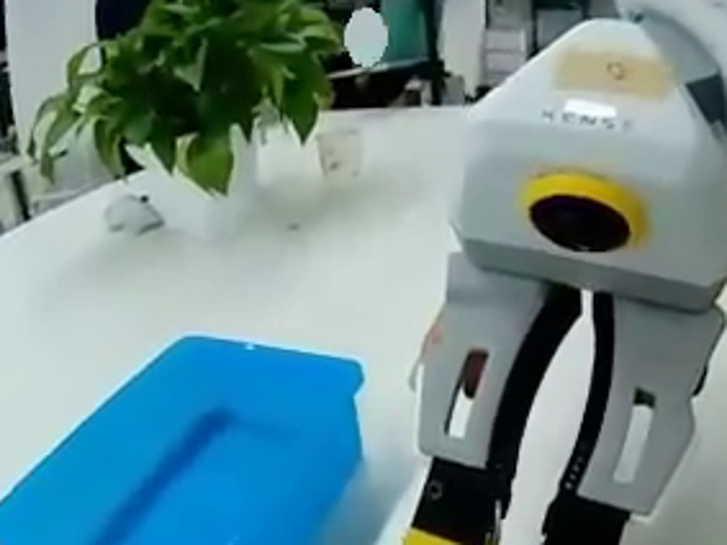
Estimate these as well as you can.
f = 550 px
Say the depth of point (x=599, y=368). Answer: 14.4 centimeters
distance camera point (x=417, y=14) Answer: 170.3 centimeters
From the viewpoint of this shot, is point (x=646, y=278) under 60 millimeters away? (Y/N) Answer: N
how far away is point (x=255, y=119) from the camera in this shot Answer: 61.3 centimeters
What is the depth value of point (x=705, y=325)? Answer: 12.8 centimeters
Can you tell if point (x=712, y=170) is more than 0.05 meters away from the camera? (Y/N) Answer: Y
